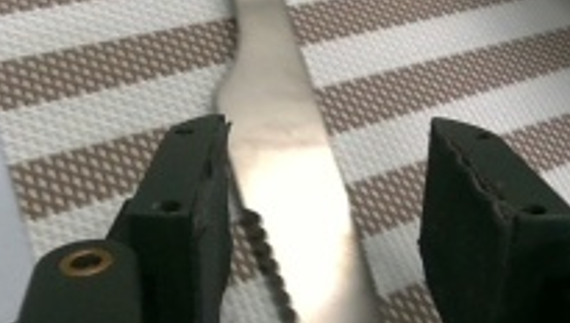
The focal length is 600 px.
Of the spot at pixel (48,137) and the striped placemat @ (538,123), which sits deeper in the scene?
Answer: The striped placemat @ (538,123)
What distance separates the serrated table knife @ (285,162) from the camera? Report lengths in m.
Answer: Roughly 0.118 m
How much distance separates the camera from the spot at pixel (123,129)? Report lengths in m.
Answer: Roughly 0.115 m
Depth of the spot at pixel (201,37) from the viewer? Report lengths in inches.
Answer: Roughly 5.1 in
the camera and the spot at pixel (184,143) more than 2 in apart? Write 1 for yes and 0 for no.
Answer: 1
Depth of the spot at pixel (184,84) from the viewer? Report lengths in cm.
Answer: Roughly 12.3 cm
